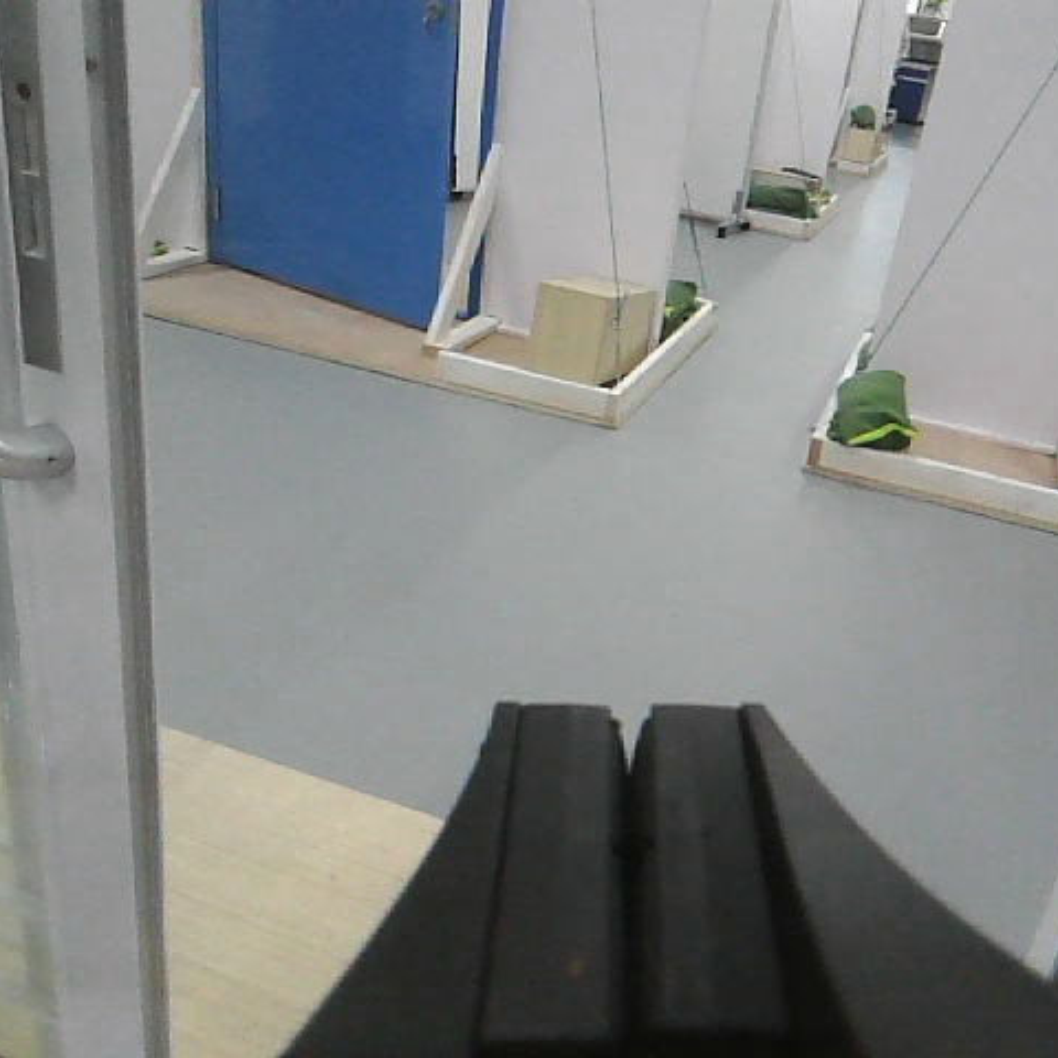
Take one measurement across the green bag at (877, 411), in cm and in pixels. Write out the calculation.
True size ≈ 18.4 cm
Edges: (836, 411), (907, 411)
Apparent size = 907 − 836 = 71 px
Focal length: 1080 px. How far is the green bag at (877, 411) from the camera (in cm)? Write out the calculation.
Depth = focal length × true size ÷ apparent size = 1080 × 18.4 ÷ 71 = 279.9 cm
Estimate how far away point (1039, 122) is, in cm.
286.5
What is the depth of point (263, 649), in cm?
179.7
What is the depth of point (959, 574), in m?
2.382
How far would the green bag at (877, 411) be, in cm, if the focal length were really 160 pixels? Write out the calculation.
Depth = focal length × true size ÷ apparent size = 160 × 18.4 ÷ 71 = 41.5 cm
